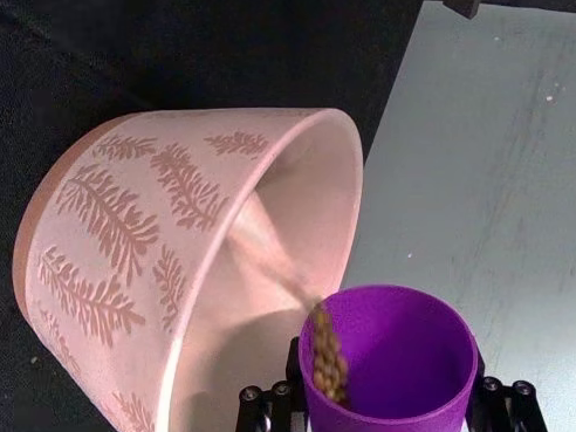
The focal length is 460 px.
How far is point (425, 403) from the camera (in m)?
0.163
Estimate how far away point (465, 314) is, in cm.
71.0
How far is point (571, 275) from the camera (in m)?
0.691
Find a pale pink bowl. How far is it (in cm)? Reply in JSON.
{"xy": [165, 317], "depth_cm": 10.8}
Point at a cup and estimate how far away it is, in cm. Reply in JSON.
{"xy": [410, 351], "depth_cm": 16.3}
